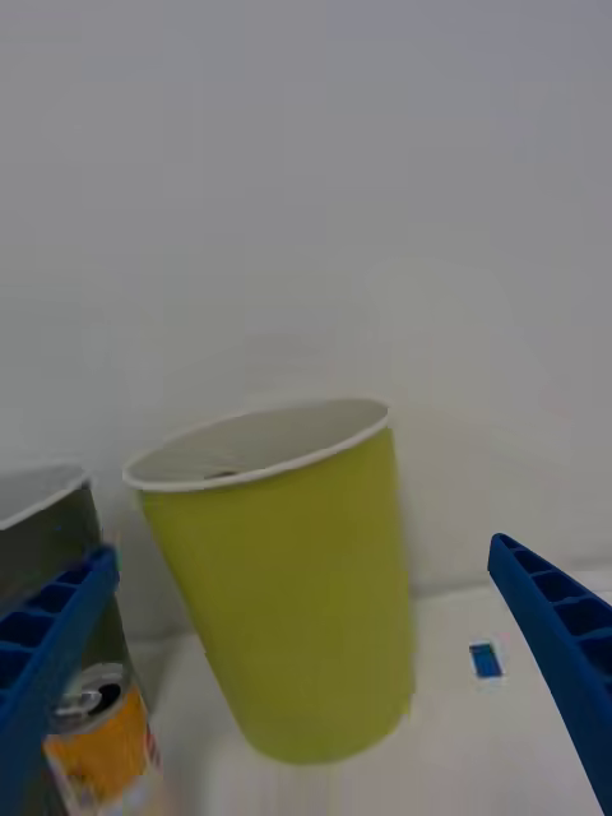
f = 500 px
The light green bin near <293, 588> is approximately 16.4 centimetres in width.
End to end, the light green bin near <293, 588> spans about 28.4 centimetres.
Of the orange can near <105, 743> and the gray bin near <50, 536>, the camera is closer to the orange can.
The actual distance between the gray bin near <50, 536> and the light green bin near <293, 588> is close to 16.4 centimetres.
